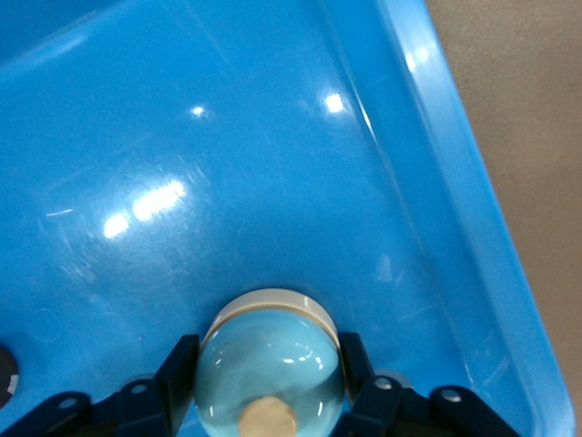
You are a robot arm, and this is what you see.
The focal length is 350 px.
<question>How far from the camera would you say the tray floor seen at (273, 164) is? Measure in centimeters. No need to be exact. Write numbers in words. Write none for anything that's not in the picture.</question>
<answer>Fifteen centimetres</answer>
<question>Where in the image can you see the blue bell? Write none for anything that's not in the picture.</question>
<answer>(270, 364)</answer>
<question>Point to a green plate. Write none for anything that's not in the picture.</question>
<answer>none</answer>
